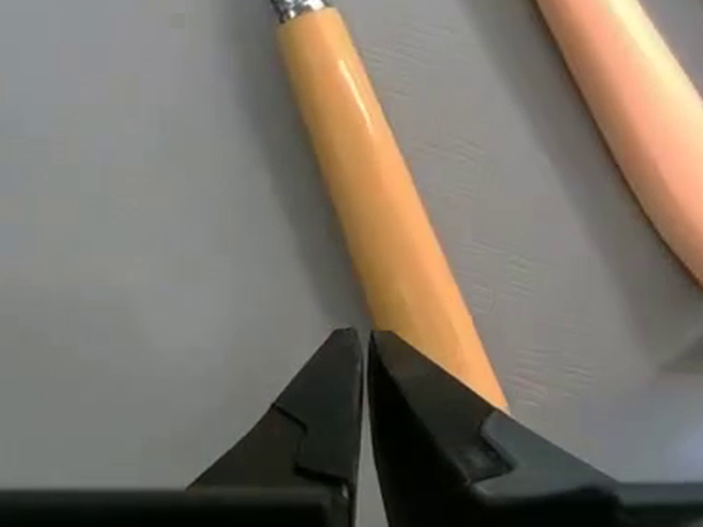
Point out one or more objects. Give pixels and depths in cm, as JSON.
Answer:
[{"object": "darker orange handle", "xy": [445, 327], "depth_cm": 11.3}]

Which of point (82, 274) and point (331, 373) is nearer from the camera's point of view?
point (331, 373)

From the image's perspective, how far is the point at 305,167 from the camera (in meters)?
0.125

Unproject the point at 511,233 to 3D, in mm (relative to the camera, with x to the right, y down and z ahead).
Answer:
(33, -6, 129)

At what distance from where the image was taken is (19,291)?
0.393 ft

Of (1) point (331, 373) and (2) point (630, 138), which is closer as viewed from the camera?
(1) point (331, 373)

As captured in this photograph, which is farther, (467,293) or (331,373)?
(467,293)

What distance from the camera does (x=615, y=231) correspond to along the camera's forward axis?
0.425ft

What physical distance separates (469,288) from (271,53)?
0.209ft

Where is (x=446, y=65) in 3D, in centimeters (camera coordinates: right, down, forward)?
(2.0, -4.2, 13.2)

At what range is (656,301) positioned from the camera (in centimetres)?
12.9

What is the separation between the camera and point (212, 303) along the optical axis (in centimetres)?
12.3

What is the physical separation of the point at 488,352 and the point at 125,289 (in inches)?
2.92

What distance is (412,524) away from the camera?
0.077 m

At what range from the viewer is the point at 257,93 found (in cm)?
12.6

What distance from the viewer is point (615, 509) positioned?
0.035 metres

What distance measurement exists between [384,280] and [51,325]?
6.7cm

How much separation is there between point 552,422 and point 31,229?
112mm
